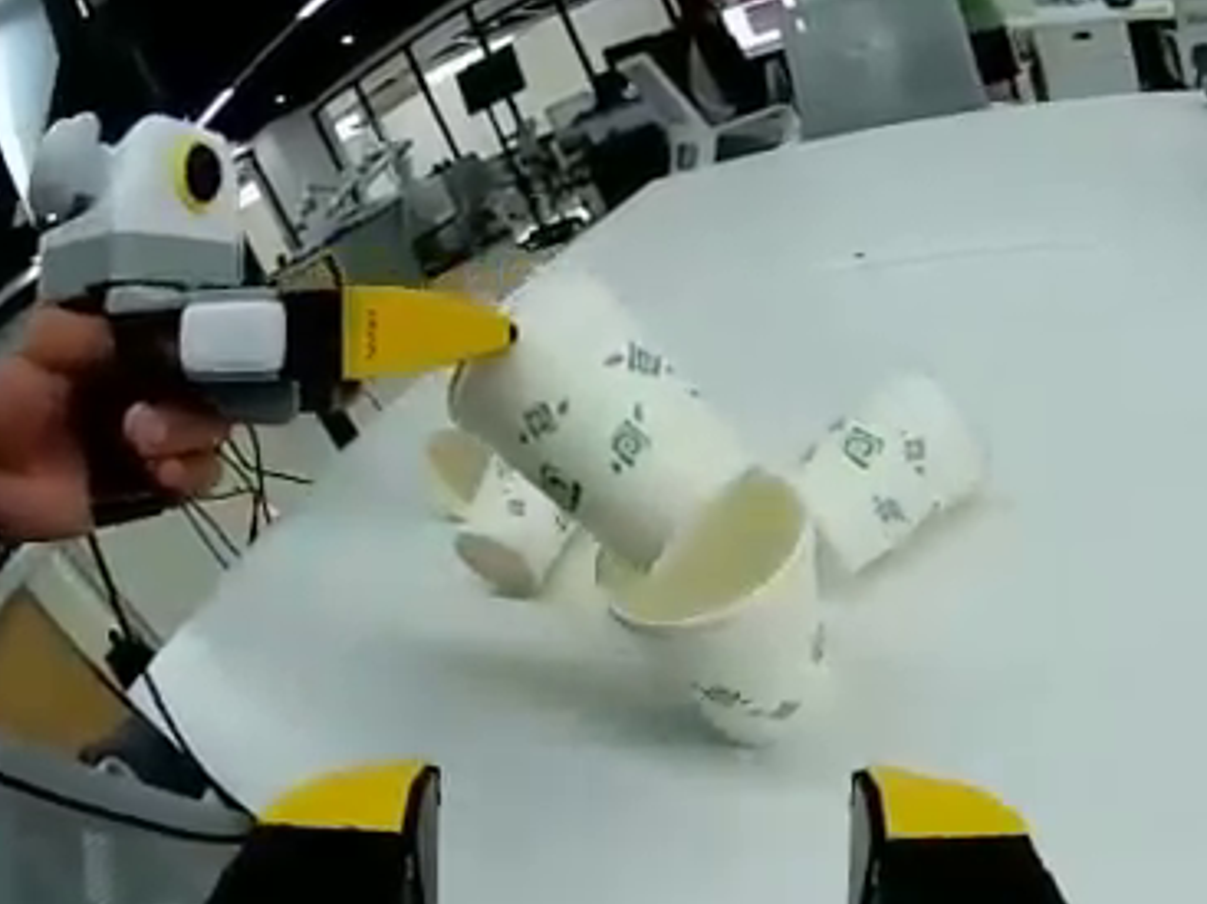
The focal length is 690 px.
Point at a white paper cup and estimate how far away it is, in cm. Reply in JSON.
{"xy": [514, 534], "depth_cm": 36.1}
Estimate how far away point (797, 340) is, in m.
0.51
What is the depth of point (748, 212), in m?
0.85
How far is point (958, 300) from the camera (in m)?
0.47
